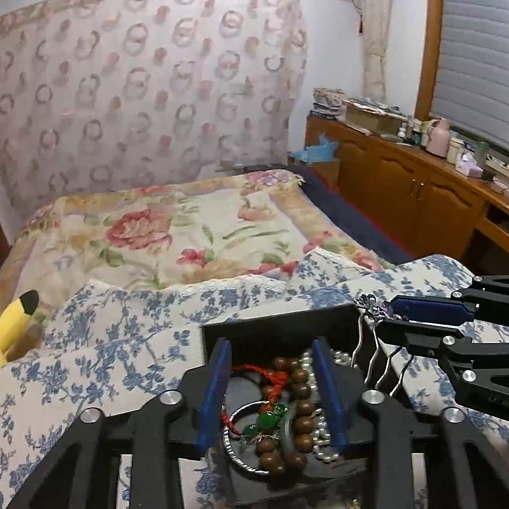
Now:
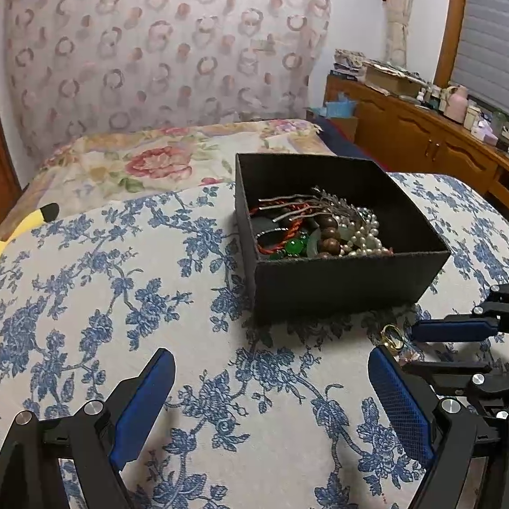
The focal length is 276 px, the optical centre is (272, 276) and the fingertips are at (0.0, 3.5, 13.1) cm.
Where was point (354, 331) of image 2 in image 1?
[329, 500]
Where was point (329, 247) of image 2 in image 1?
[303, 428]
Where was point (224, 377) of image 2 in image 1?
out of view
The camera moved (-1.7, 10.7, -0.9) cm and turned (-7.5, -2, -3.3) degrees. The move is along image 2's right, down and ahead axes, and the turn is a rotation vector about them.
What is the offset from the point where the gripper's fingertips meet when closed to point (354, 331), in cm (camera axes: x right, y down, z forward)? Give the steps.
Match in image 1: (329, 500)
Lens distortion: too large to triangulate
Estimated depth ≈ 17.5 cm
Right of the camera ≈ 5.4 cm
Down from the camera ≈ 3.6 cm
From the fingertips = (right, down, depth) - fingertips = (5.4, 3.6, 17.5) - (0.0, 3.5, 13.1) = (5.4, 0.1, 4.4) cm
Between the fingers? no
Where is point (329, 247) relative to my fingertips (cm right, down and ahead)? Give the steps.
Match in image 1: (303, 428)
Lens distortion: too large to triangulate
Estimated depth ≈ 17.5 cm
Right of the camera = (x - centre x) * depth / focal length = (329 - 272) * 17.5 / 276 = 3.6 cm
Down from the camera = (y - centre y) * depth / focal length = (247 - 276) * 17.5 / 276 = -1.8 cm
From the fingertips = (right, down, depth) - fingertips = (3.6, -1.8, 17.5) - (0.0, 3.5, 13.1) = (3.6, -5.3, 4.4) cm
Between the fingers? no
